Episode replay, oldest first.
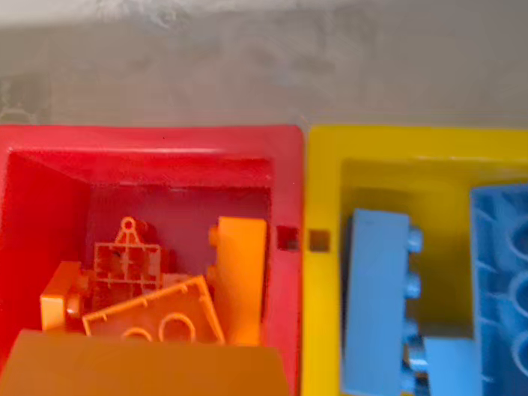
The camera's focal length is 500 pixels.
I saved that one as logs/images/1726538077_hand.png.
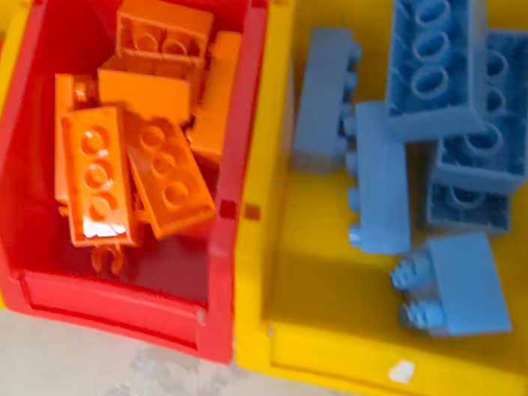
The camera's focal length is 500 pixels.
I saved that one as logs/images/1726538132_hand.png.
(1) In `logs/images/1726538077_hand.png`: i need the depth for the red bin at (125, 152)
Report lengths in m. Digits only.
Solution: 0.178
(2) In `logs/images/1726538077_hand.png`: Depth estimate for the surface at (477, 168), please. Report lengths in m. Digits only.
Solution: 0.175
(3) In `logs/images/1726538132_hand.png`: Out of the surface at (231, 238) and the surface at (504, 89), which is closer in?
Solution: surface at (231, 238)
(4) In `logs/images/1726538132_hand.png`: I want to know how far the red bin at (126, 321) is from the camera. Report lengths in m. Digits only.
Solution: 0.242
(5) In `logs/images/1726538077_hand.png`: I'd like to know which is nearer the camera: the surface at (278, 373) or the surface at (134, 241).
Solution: surface at (278, 373)
